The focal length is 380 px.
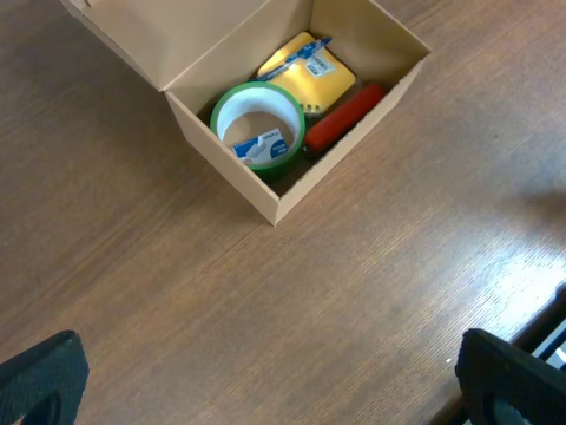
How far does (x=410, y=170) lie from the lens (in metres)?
0.413

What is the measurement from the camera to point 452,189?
0.410 metres

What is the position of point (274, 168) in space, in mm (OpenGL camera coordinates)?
(-8, 41, -357)

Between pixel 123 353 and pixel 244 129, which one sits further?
pixel 244 129

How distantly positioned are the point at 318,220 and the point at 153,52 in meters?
0.219

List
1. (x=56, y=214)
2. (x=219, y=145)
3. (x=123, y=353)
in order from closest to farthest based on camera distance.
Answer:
(x=219, y=145) < (x=123, y=353) < (x=56, y=214)

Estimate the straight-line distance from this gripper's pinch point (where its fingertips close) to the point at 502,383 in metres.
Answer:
0.050

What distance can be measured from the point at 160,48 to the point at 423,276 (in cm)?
32.8

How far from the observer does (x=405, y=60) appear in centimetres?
35.7

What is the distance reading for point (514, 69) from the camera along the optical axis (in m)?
0.444

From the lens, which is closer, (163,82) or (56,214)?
(163,82)

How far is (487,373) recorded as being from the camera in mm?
84

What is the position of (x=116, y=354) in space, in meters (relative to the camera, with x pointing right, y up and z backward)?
(-0.159, -0.136, -0.360)

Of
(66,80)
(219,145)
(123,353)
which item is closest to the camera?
(219,145)

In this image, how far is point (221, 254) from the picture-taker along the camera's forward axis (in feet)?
1.263

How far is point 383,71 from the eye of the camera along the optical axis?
0.391 metres

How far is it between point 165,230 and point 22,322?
6.33 inches

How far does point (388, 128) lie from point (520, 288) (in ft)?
0.704

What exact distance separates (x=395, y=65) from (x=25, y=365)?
0.378 m

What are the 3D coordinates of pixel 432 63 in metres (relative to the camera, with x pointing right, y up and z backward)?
(0.172, 0.172, -0.441)

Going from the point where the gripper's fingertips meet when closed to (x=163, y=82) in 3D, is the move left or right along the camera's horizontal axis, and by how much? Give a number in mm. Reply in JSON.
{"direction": "left", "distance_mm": 96}

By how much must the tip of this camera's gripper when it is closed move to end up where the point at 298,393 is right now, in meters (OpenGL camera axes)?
(0.018, -0.137, -0.266)

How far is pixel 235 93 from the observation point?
1.206ft

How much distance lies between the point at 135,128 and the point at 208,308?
8.17 inches

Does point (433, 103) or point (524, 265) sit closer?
point (524, 265)

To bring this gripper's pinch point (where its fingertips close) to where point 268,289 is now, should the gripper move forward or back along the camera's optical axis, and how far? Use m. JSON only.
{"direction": "forward", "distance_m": 0.285}

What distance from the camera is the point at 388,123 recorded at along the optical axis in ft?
1.389
